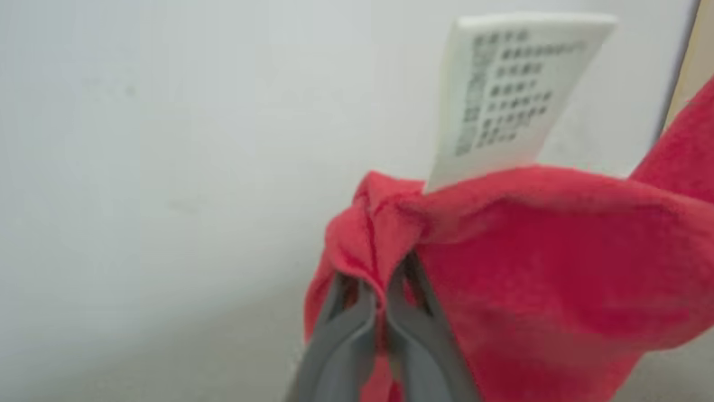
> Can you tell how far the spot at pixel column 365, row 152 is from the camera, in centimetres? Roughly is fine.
73
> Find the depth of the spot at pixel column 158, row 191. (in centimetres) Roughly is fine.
58
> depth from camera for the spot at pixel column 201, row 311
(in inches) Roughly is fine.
27
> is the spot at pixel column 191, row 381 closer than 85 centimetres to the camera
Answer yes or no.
Yes
